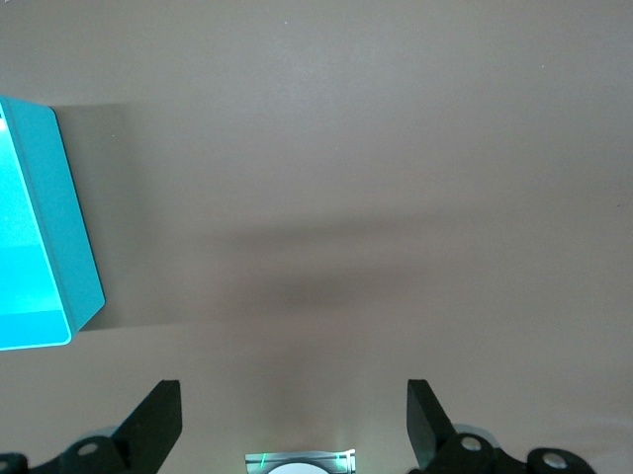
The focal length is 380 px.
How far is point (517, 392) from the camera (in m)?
0.64
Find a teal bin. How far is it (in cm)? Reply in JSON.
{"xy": [32, 257], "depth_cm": 57.6}
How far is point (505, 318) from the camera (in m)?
0.61
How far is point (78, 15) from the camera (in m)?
0.49
